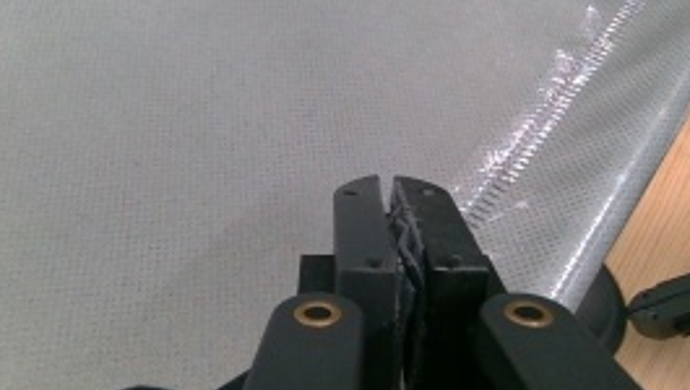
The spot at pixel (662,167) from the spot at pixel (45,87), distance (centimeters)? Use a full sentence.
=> The spot at pixel (662,167) and the spot at pixel (45,87) sit about 36.4 cm from each other.
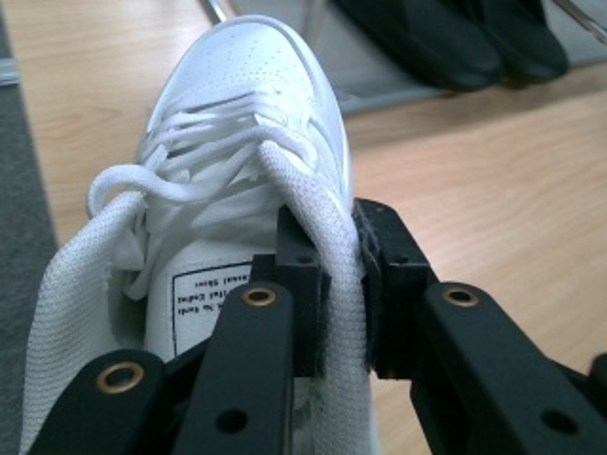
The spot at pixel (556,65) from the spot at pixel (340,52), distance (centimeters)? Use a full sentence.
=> The spot at pixel (556,65) and the spot at pixel (340,52) sit about 20.3 cm from each other.
